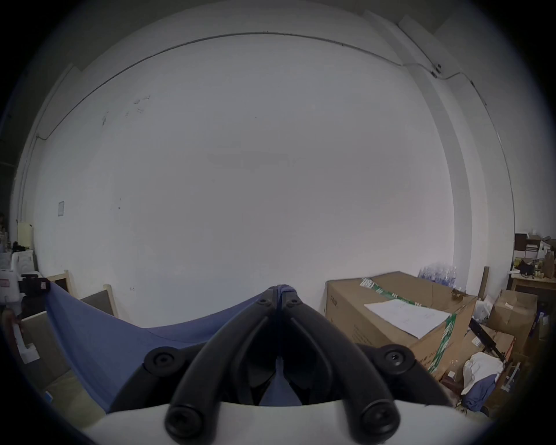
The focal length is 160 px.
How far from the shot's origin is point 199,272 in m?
0.812

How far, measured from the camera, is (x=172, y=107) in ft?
2.686

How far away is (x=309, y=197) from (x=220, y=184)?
48.5 centimetres

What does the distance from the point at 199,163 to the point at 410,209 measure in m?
1.433

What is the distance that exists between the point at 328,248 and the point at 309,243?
112mm

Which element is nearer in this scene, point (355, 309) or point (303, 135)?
point (355, 309)

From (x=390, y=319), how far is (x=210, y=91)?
155.7 cm

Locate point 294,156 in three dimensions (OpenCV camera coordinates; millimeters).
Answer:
(94, -374, 877)

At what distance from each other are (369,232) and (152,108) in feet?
5.821

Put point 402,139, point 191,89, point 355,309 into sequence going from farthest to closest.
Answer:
point 402,139 → point 191,89 → point 355,309

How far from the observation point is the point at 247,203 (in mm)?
847

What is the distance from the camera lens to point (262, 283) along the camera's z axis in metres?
0.840

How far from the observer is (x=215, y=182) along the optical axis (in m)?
0.836

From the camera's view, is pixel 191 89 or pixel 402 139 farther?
pixel 402 139

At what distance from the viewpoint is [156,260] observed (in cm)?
78.7

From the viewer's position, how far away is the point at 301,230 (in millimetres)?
867

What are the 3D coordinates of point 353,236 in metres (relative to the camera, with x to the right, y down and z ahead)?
(0.439, 0.078, 0.892)

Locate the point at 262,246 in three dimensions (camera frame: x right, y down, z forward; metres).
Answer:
(-0.078, 0.124, 0.847)

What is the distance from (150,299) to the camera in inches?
30.29

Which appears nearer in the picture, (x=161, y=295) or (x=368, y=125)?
(x=161, y=295)

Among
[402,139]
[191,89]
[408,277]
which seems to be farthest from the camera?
[402,139]

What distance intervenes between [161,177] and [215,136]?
0.413m

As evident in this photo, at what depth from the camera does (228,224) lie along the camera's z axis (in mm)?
835
